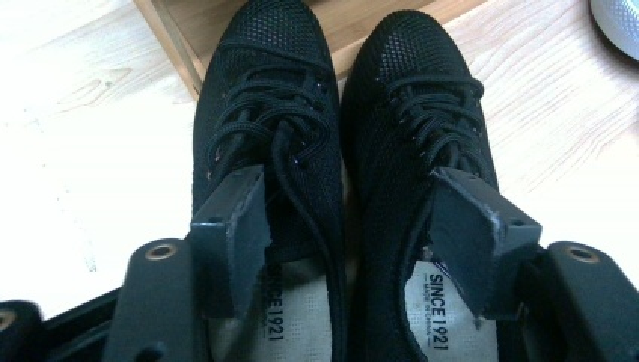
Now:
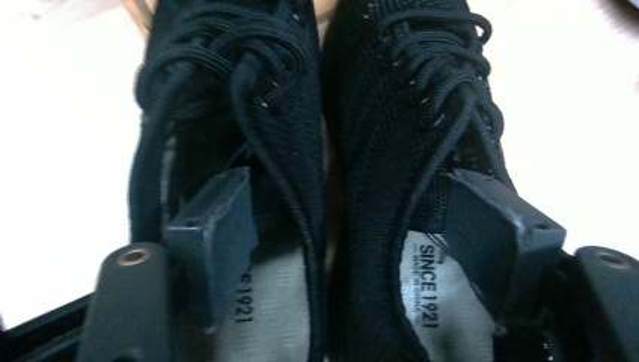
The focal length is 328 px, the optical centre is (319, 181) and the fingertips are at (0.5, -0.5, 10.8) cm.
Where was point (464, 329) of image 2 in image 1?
[473, 352]
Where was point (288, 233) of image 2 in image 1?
[314, 262]
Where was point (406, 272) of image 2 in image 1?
[418, 298]
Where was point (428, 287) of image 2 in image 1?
[438, 312]
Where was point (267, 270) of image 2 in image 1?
[296, 295]
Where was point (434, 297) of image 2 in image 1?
[444, 322]
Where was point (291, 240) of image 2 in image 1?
[316, 268]
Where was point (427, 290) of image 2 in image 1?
[437, 315]
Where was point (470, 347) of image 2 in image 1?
out of view
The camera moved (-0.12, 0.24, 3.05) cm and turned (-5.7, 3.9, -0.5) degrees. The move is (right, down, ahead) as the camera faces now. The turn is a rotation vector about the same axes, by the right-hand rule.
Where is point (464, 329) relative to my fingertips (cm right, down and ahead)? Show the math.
Match in image 1: (473, 352)
Lens distortion: small
Corrected for the turn = (473, 352) rotated by (5.7, -3.9, 0.5) degrees = (439, 310)
Disparity in x = 439 − 464 = -25 px
Pixels from centre = 439 − 319 = 120 px
Depth = (focal length × move right − pixels from centre × move ahead) / disparity = (328 × (-0.12) − 120 × 3.05) / (-25) = (-39.36 − 366) / (-25) = -405.36 / (-25) = 16.2 cm
Right of the camera = (x − centre x) × depth / focal length = (464 − 319) × 16.2 / 328 = 7.2 cm
Down from the camera = (y − centre y) × depth / focal length = (329 − 181) × 16.2 / 328 = 7.3 cm
Offset = (right, down, depth) − fingertips = (7.2, 7.3, 16.2) − (0.5, -0.5, 10.8) = (6.7, 7.8, 5.4) cm
Is that point where the fingertips would close? no
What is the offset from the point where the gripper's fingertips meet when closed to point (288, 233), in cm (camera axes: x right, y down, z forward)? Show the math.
Match in image 1: (314, 262)
Lens distortion: small
Corrected for the turn = (314, 262) rotated by (5.7, -3.9, 0.5) degrees = (291, 228)
Disparity in y = 228 − 233 = -5 px, too small to triangulate
Estimated depth ≈ 16.3 cm
Right of the camera = (x − centre x) × depth / focal length = (288 − 319) × 16.3 / 328 = -1.5 cm
Down from the camera = (y − centre y) × depth / focal length = (233 − 181) × 16.3 / 328 = 2.6 cm
Offset = (right, down, depth) − fingertips = (-1.5, 2.6, 16.3) − (0.5, -0.5, 10.8) = (-2.0, 3.1, 5.5) cm
Is that point where the fingertips would close? no
